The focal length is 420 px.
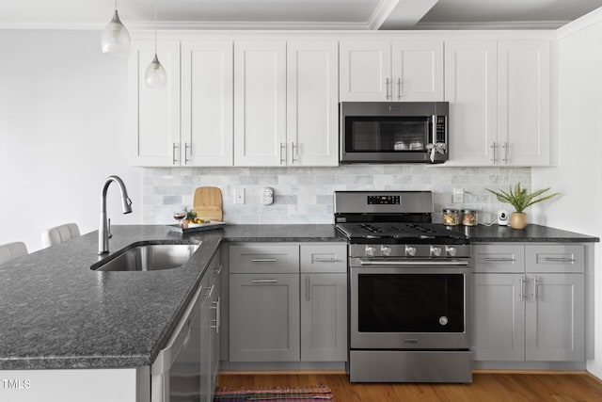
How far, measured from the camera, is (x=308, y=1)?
2.98 m

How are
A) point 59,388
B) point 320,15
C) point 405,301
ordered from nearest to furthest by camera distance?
point 59,388, point 405,301, point 320,15

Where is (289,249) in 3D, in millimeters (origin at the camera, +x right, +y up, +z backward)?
(-75, -308, -2703)

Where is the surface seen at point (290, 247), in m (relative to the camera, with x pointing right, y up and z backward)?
(-0.07, -0.30, -2.70)

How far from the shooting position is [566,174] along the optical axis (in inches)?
116

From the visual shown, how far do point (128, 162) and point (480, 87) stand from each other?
8.43ft

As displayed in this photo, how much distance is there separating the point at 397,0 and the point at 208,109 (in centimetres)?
145

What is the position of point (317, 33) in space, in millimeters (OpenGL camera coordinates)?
(116, 1181, -2973)

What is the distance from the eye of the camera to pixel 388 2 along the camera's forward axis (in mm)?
2842

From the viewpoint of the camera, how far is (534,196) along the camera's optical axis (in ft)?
10.3

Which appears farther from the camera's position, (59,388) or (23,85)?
(23,85)

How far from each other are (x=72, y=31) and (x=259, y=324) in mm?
2679

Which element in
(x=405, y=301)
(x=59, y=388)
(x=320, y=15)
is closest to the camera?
(x=59, y=388)

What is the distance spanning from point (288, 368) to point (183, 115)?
1882 millimetres

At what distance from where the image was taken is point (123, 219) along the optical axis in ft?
11.1

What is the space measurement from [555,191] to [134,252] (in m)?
2.93

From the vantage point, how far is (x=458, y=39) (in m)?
3.00

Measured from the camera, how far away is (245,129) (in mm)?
2996

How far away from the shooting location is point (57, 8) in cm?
307

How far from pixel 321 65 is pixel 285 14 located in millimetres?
570

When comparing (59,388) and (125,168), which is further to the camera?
(125,168)

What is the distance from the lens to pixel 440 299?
2.61 m
